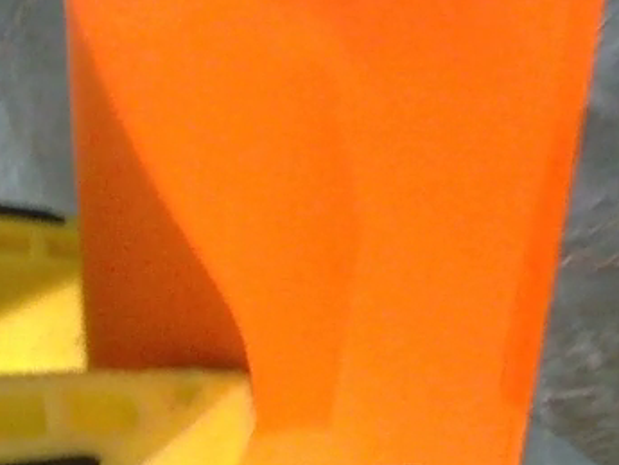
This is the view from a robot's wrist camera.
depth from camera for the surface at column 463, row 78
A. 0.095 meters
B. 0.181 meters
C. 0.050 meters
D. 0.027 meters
A.

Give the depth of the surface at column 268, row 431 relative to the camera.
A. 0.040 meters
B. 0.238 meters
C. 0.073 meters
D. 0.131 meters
D.

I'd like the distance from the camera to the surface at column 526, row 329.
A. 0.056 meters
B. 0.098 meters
B.

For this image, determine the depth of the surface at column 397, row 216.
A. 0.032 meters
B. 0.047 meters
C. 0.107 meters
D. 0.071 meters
C.

